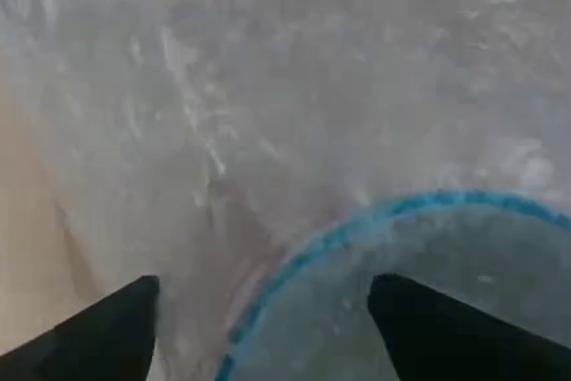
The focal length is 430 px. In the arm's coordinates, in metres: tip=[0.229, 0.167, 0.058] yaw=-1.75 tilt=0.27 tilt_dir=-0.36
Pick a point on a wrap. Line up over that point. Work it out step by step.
Wrap: pixel (331, 96)
Spot straight below the gripper: (246, 248)
Gap right in the picture ≈ 0.033 m
Gap up in the picture ≈ 0.060 m
Picture right, in the arm's axes = (cos(yaw), sin(yaw)) = (cos(-1.75), sin(-1.75)) = (-0.178, -0.984)
Picture up, in the arm's axes = (-sin(yaw), cos(yaw)) = (0.984, -0.178)
Move = gap right * picture right + gap up * picture up = 0.033 * (-0.178, -0.984) + 0.060 * (0.984, -0.178) = (0.053, -0.043) m
Goal = tip + move = (0.229, 0.167) + (0.053, -0.043) = (0.282, 0.124) m
Distance to move = sqrt(0.053^2 + (-0.043)^2) = 0.068 m
Lined up to begin with (within 0.02 m)? 0.068 >= 0.02, so no
